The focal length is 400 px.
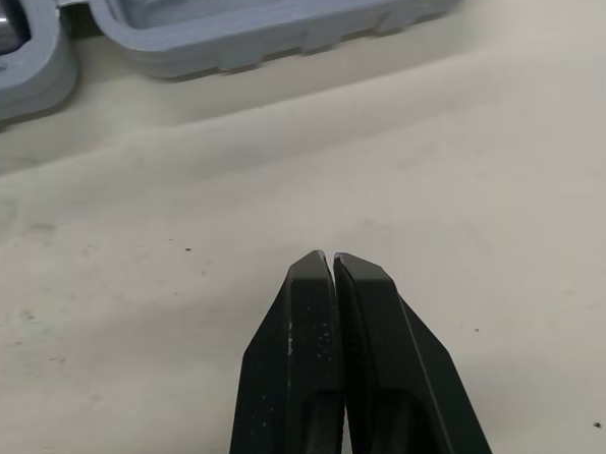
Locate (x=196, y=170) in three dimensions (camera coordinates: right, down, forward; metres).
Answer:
(-0.033, -0.017, 0.122)

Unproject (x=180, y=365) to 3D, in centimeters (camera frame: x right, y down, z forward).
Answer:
(-3.5, 3.9, 11.1)

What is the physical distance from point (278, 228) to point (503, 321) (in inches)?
2.97

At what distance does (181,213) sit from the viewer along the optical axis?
120 millimetres

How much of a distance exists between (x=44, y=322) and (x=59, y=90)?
6.5cm

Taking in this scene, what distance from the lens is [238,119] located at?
12.6cm

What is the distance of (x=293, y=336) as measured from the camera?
0.211 feet

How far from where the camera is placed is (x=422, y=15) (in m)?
0.14

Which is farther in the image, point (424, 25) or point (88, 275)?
point (424, 25)

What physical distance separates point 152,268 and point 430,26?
121mm

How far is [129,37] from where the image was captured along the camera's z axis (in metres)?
0.10

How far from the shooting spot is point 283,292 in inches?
3.03

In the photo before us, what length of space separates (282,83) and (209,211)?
4.7cm

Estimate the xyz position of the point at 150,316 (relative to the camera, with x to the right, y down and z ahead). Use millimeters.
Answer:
(-44, 26, 114)

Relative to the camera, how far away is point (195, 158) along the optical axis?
0.403 feet

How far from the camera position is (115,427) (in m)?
0.11

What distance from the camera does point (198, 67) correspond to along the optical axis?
0.371 feet

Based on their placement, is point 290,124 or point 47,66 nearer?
point 47,66

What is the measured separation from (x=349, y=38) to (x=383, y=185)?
50mm

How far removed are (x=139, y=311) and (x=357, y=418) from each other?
0.07 m
